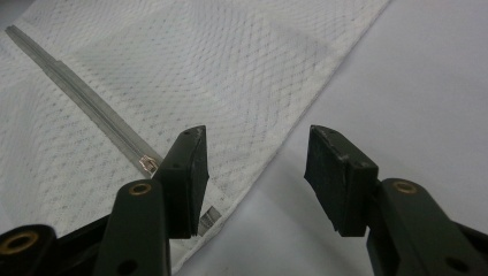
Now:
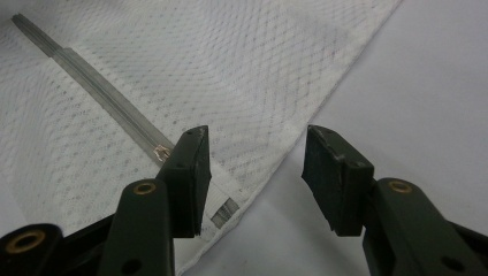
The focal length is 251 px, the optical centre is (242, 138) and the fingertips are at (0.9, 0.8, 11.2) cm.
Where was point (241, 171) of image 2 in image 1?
[223, 180]
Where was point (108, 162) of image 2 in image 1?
[95, 173]
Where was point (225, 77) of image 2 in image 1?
[210, 88]
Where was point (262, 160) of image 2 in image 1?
[244, 169]
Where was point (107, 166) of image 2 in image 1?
[94, 176]
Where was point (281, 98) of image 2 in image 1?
[263, 108]
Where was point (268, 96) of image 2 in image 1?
[251, 106]
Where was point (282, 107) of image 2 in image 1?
[264, 117]
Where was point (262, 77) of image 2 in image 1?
[246, 88]
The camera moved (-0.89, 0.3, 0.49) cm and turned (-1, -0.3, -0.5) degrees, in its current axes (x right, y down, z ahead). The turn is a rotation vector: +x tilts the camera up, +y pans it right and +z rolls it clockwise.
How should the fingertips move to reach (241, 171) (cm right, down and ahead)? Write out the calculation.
Match in image 1: (223, 180)
Lens distortion: small
Without the rotation = (223, 180) rotated by (1, 0.3, 0.5) degrees = (224, 175)
Shift in x = 224 - 241 = -17 px
Pixels from centre = 224 - 242 = -18 px
Depth = (focal length * move right - pixels from centre * move ahead) / shift = (251 * (-0.89) - (-18) * 0.49) / (-17) = (-223.39 - (-8.82)) / (-17) = -214.57 / (-17) = 12.6 cm
Right of the camera = (x - centre x) * depth / focal length = (241 - 242) * 12.6 / 251 = -0.1 cm
Down from the camera = (y - centre y) * depth / focal length = (171 - 138) * 12.6 / 251 = 1.7 cm
Offset = (right, down, depth) - fingertips = (-0.1, 1.7, 12.6) - (0.9, 0.8, 11.2) = (-1.0, 0.9, 1.4) cm
Is that point where the fingertips would close? maybe
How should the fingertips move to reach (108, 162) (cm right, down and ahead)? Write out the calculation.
Match in image 1: (95, 173)
Lens distortion: small
Without the rotation = (95, 173) rotated by (1, 0.3, 0.5) degrees = (97, 167)
Shift in x = 97 - 108 = -11 px
Pixels from centre = 97 - 242 = -145 px
Depth = (focal length * move right - pixels from centre * move ahead) / shift = (251 * (-0.89) - (-145) * 0.49) / (-11) = (-223.39 - (-71.05)) / (-11) = -152.34 / (-11) = 13.8 cm
Right of the camera = (x - centre x) * depth / focal length = (108 - 242) * 13.8 / 251 = -7.4 cm
Down from the camera = (y - centre y) * depth / focal length = (162 - 138) * 13.8 / 251 = 1.3 cm
Offset = (right, down, depth) - fingertips = (-7.4, 1.3, 13.8) - (0.9, 0.8, 11.2) = (-8.3, 0.5, 2.6) cm
Is that point where the fingertips would close? no
